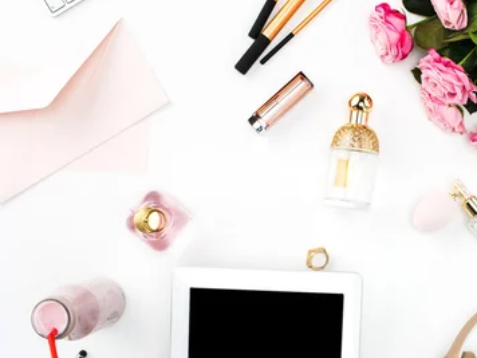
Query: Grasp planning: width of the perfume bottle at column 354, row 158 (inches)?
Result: Just about 2.0 in.
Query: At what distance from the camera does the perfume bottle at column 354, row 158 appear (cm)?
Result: Around 100.6 cm.
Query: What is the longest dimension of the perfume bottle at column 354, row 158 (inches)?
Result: 4.7 in end to end.
